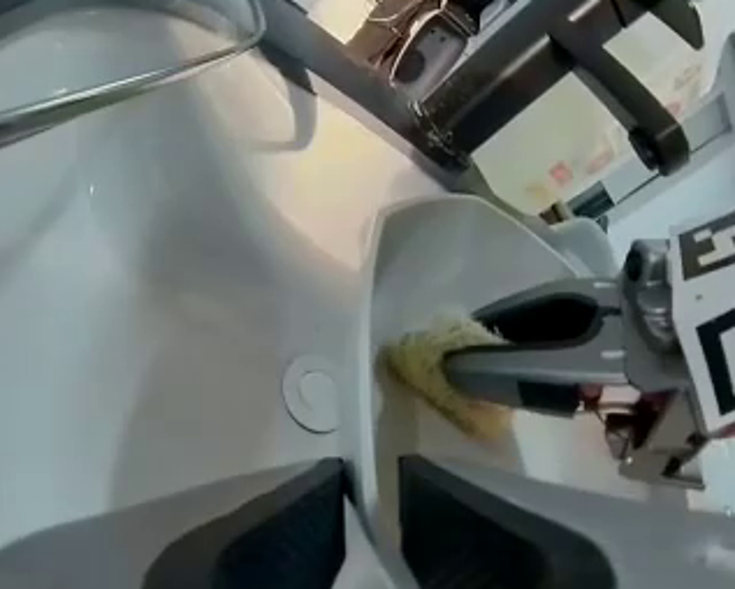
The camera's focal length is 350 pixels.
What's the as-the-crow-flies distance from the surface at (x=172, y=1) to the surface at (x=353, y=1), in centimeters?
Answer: It comes to 200.5 cm.
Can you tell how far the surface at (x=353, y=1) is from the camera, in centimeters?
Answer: Close to 153.1 cm.
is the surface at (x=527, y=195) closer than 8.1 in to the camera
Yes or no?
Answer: No
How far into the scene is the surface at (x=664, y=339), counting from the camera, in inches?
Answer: The surface at (x=664, y=339) sits about 5.1 in away.
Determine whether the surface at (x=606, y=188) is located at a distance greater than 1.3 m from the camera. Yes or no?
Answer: Yes
